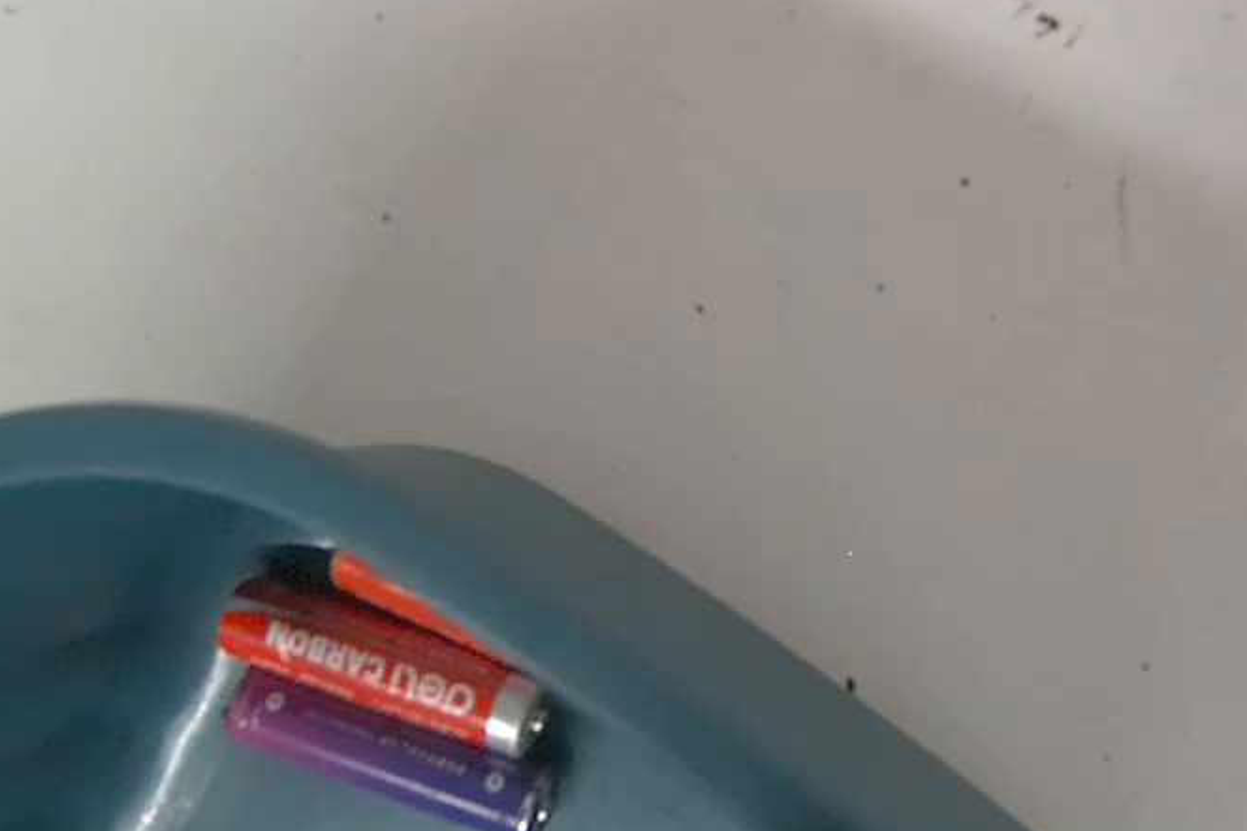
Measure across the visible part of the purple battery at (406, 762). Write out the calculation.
True size ≈ 4.4 cm
Edges: (232, 699), (551, 814)
Size in pixels = √((551 − 232)² + (814 − 699)²) = 339 px
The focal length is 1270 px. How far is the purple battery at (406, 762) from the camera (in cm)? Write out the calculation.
Distance from the camera = focal length × true size / size in pixels = 1270 × 4.4 / 339 = 16.5 cm
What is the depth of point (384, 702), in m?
0.162
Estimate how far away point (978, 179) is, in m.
0.156
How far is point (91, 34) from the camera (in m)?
0.167
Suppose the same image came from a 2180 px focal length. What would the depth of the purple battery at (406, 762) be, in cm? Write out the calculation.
Distance from the camera = focal length × true size / size in pixels = 2180 × 4.4 / 339 = 28.3 cm
